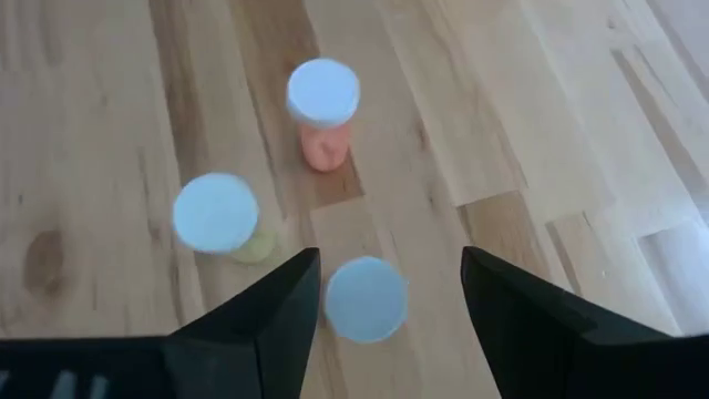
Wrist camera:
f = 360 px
- the white-capped orange bottle located at [324, 83] span across: 22 mm
